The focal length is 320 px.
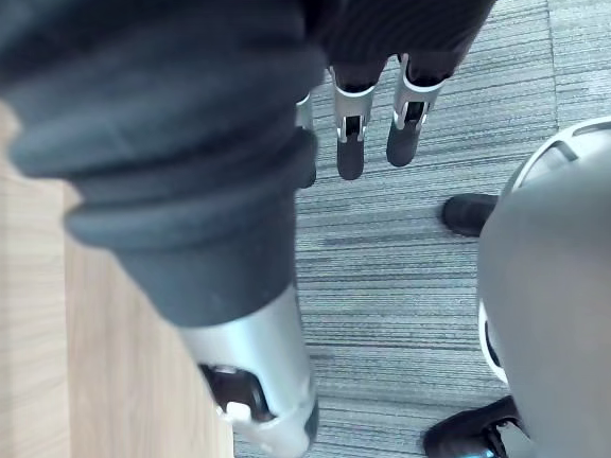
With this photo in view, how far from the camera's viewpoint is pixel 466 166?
54.6 centimetres

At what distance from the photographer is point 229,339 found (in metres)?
0.059

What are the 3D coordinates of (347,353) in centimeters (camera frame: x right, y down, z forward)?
(7.7, 22.9, 57.3)

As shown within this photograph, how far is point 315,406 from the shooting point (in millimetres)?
75

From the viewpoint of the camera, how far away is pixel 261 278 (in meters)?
0.058

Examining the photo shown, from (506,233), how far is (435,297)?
0.417m

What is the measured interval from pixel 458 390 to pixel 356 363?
170 mm

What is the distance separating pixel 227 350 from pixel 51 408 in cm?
81.5

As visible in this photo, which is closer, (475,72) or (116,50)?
(116,50)

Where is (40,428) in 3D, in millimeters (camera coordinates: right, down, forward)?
(-516, 389, 584)

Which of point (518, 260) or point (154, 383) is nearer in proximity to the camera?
point (518, 260)

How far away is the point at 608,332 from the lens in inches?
4.19

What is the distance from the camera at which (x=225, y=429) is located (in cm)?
58.6

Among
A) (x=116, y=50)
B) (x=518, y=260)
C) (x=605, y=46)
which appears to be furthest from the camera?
(x=605, y=46)

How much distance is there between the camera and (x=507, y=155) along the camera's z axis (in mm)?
530

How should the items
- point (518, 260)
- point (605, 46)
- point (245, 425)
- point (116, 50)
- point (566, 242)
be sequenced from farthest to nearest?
point (605, 46), point (518, 260), point (566, 242), point (245, 425), point (116, 50)

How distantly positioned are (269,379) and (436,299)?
0.536m

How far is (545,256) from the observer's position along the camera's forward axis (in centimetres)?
13.2

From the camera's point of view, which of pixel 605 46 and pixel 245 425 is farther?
pixel 605 46

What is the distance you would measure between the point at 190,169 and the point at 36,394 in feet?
2.657

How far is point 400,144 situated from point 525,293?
0.097m

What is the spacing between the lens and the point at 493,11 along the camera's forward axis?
1.824 ft

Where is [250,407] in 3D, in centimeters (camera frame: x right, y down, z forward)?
(-1.2, 3.8, 6.5)
